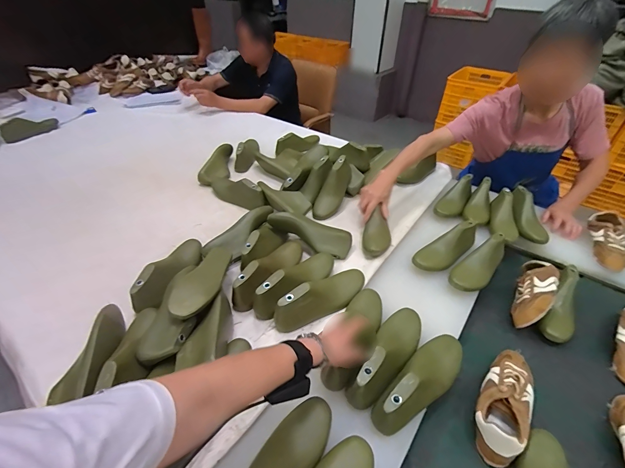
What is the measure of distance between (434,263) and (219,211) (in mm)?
673

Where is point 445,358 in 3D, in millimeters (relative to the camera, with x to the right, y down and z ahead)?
(261, 244, 606)

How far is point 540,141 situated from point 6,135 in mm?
2087

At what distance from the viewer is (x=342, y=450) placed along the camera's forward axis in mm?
481

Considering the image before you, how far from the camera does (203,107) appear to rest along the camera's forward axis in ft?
5.20

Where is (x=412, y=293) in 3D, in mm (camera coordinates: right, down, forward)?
(246, 147, 762)

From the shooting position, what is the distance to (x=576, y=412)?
0.60 meters

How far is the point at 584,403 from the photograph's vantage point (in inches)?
24.21

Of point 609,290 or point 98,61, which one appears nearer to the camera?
point 609,290

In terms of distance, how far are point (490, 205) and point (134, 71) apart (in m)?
1.83

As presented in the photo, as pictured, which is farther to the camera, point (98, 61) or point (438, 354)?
point (98, 61)

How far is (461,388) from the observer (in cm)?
63.9

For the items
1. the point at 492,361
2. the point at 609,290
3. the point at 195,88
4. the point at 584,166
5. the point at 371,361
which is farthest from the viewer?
the point at 195,88

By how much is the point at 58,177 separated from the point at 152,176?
0.36 m

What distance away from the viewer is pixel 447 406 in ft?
2.02

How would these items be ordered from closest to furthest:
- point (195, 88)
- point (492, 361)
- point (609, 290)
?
point (492, 361), point (609, 290), point (195, 88)

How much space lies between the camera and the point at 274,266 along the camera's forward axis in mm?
731

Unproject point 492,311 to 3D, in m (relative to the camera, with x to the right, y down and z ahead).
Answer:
(0.462, 0.200, 0.794)

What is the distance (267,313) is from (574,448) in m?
0.62

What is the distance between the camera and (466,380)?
649mm

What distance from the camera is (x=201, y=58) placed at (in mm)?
2300

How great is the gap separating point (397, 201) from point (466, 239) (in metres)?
0.28

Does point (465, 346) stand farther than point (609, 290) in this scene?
No
